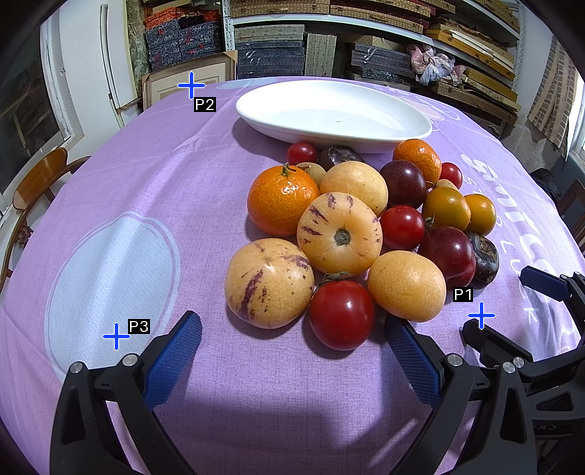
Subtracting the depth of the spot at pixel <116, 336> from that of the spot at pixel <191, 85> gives 86.0 cm.
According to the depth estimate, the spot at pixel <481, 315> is 11.0 cm from the camera.
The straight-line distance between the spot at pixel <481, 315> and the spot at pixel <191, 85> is 150.2 cm.
